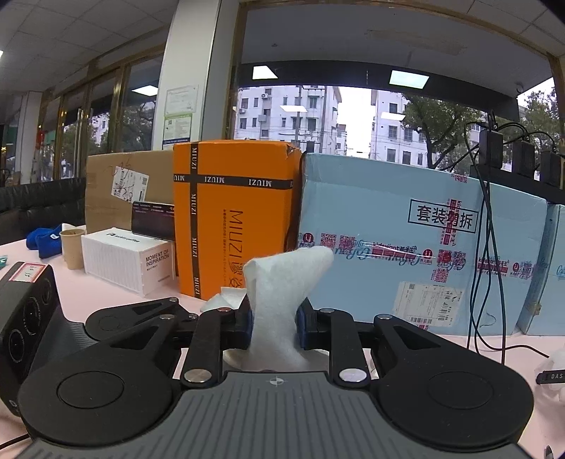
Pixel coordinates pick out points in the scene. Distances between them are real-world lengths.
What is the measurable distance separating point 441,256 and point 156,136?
2.155 metres

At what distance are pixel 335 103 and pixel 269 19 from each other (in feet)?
5.151

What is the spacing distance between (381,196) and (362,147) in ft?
11.223

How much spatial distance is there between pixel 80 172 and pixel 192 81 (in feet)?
8.325

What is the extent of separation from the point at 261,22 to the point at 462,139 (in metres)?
3.012

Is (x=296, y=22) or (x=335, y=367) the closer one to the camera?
(x=335, y=367)

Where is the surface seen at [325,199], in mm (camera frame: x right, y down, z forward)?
(79, -56, 400)

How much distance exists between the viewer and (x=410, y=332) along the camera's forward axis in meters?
0.073

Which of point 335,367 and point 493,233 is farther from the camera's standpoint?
point 493,233

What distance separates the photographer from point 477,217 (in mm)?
340

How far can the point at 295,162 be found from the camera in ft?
1.297

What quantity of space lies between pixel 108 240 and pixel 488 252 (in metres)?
0.714

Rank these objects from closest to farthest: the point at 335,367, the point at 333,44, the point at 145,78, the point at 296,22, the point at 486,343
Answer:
the point at 335,367 → the point at 486,343 → the point at 296,22 → the point at 333,44 → the point at 145,78

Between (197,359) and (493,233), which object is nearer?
(197,359)

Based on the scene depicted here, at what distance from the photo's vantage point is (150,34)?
217.8 cm

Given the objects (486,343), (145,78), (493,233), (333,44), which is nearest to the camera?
(493,233)

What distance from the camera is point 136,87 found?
10.382ft

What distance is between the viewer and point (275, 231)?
410 mm

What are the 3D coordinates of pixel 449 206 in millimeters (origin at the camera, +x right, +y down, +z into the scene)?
(278, -48, 351)

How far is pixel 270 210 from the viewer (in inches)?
15.80

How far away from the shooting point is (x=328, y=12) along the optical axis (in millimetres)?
1894

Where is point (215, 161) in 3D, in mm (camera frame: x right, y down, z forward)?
(-94, -119, 403)

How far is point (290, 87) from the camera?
337.9cm
